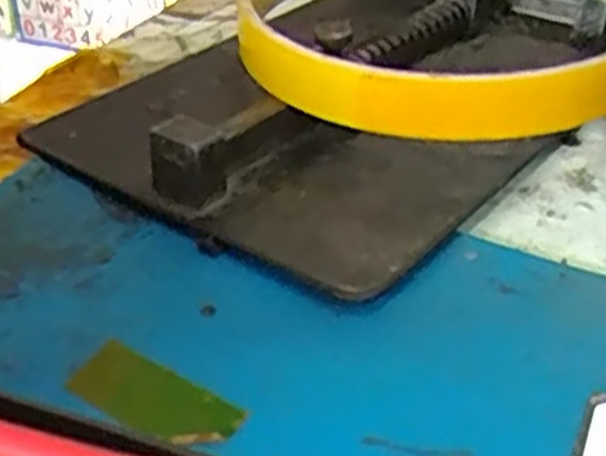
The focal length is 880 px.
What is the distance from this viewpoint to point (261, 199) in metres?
0.145

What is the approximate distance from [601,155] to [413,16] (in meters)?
0.070

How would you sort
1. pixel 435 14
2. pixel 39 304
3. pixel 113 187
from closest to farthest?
pixel 39 304
pixel 113 187
pixel 435 14

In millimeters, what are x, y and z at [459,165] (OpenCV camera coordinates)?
(27, -11, 152)

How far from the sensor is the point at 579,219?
0.148 meters

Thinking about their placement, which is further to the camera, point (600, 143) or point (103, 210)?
point (600, 143)

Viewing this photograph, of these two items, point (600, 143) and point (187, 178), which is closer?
point (187, 178)

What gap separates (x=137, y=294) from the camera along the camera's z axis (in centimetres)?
13.0

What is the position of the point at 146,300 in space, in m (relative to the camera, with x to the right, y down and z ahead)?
(-0.023, 0.011, 0.129)

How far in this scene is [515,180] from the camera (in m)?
0.153

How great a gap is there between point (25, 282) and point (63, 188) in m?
0.026

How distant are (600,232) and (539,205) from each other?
0.035 ft

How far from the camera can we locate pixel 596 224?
148 millimetres

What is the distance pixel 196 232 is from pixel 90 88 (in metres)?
0.064

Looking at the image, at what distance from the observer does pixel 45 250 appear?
137 millimetres

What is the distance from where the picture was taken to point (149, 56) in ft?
0.666

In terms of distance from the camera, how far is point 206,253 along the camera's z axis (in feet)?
0.446

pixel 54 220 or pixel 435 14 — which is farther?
pixel 435 14

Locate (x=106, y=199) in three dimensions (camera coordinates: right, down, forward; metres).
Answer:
(-0.033, -0.005, 0.148)

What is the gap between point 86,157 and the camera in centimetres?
15.4

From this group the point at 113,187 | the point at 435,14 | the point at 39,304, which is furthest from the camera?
the point at 435,14

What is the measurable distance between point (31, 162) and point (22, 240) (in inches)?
0.83

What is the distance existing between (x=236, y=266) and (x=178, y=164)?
0.019m
